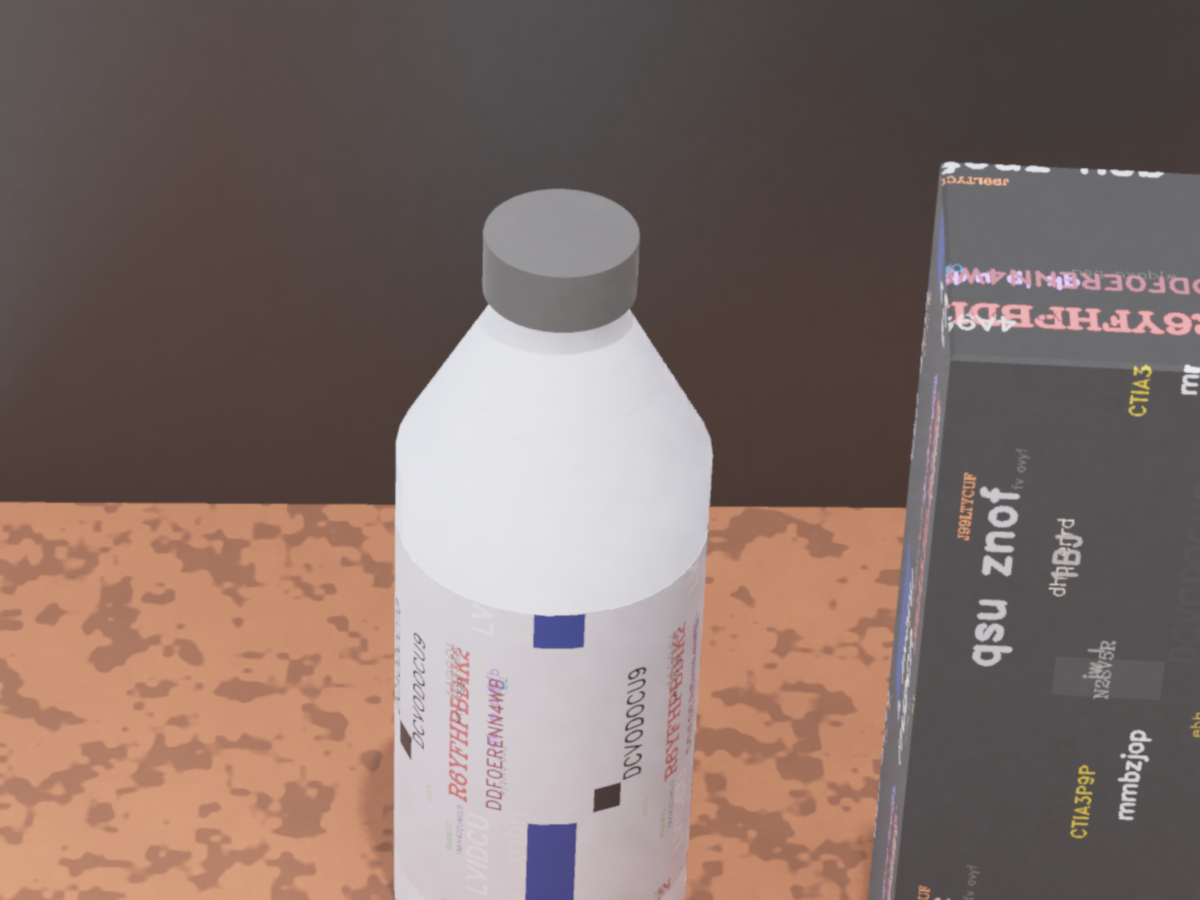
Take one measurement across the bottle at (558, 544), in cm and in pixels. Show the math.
True size ≈ 6.2 cm
Edges: (395, 544), (706, 545)
Apparent size = √((706 − 395)² + (545 − 544)²) = 311 px
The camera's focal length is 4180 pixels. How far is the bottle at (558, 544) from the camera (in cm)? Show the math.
Distance = focal length × true size ÷ apparent size = 4180 × 6.2 ÷ 311 = 83.3 cm
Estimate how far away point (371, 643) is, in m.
0.970
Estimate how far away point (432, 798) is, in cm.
86.2
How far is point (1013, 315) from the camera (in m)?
0.725
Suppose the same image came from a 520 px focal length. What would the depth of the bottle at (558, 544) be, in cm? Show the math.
Distance = focal length × true size ÷ apparent size = 520 × 6.2 ÷ 311 = 10.4 cm
